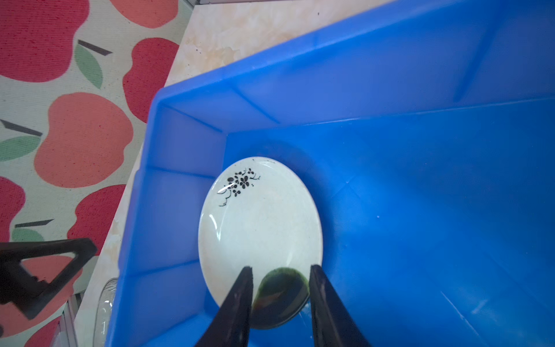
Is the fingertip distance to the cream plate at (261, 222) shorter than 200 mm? Yes.
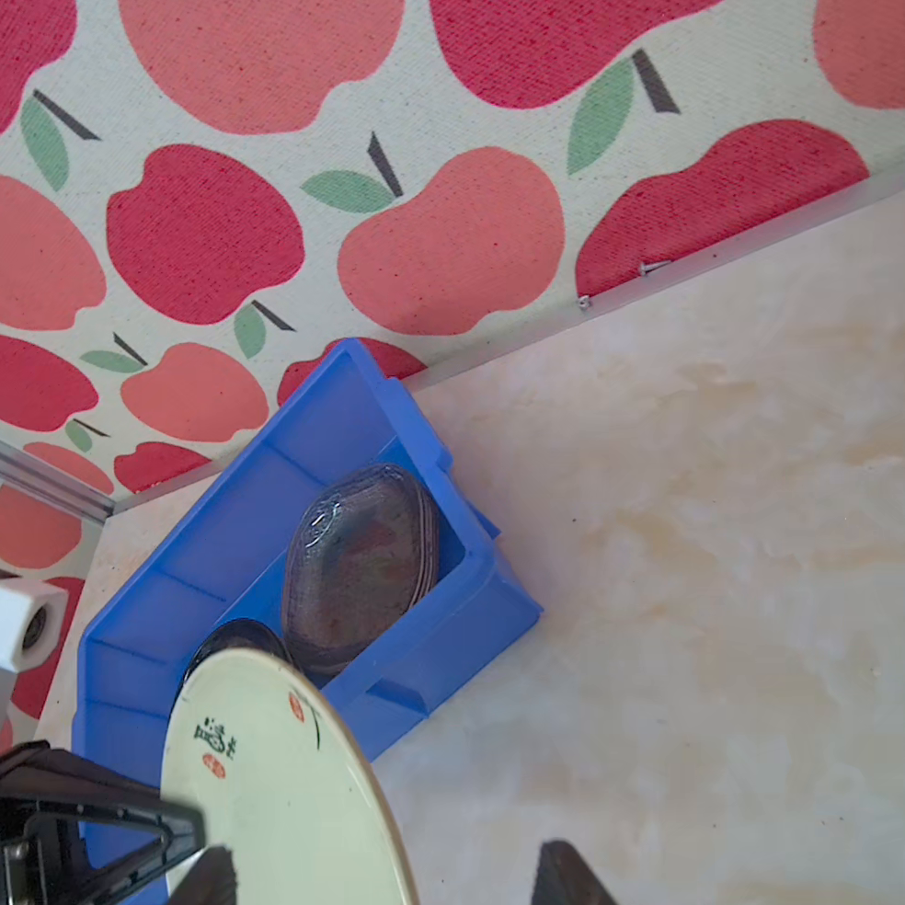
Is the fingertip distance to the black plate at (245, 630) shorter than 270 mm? No.
